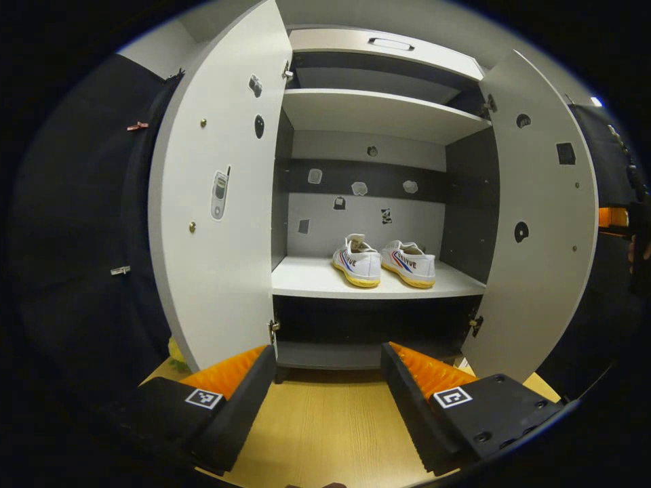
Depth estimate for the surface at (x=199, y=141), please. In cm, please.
13.8cm
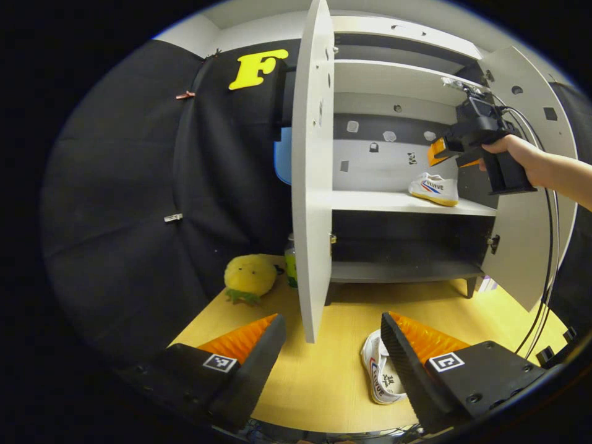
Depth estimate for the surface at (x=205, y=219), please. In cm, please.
90.3cm
